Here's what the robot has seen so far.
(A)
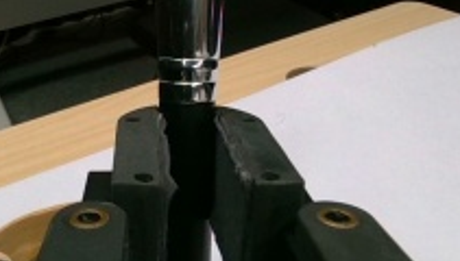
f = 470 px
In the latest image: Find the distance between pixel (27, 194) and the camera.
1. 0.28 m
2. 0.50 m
1. 0.28 m
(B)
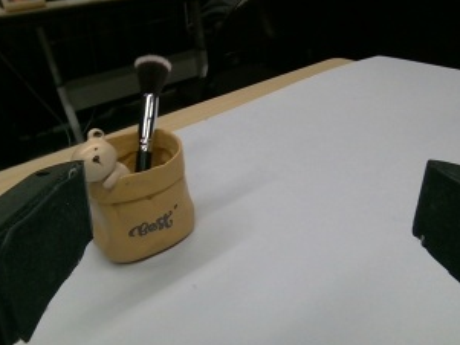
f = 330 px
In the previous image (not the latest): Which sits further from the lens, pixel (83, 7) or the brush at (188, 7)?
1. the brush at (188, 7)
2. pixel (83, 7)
2. pixel (83, 7)
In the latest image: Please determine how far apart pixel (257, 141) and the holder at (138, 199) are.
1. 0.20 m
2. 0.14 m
1. 0.20 m
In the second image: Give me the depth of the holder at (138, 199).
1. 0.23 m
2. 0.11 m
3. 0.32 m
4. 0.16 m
1. 0.23 m
